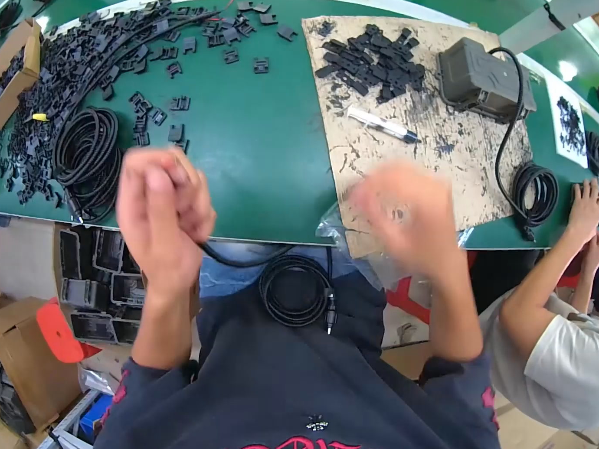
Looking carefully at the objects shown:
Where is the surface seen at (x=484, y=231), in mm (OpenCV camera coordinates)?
(310, 14, 371)

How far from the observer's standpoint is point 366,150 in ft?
1.157

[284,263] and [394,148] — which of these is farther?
[284,263]

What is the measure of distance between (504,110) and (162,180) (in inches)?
19.91

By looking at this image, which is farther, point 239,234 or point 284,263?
point 284,263

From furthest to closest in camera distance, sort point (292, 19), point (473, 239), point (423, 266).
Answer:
point (473, 239), point (292, 19), point (423, 266)

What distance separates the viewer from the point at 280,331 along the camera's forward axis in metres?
0.399

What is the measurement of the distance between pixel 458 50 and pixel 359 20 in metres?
0.167

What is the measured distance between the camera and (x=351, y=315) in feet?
1.519

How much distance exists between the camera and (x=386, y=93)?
1.126 feet

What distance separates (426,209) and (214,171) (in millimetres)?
271

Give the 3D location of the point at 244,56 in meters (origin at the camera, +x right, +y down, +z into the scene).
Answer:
(-0.080, -0.248, 0.334)

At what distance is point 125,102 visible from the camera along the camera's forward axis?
1.056 feet

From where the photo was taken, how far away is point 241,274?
1.616 ft

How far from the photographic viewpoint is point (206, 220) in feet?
0.685

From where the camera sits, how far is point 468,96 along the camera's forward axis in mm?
303

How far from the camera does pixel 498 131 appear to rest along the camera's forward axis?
365 millimetres

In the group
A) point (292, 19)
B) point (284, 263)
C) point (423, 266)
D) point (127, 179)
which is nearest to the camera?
point (127, 179)

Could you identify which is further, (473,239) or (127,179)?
(473,239)

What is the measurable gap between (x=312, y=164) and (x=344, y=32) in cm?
22.6

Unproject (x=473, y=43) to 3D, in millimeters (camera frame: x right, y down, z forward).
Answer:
(267, -270, 268)

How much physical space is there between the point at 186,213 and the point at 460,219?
38.4cm

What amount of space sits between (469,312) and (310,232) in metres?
0.242
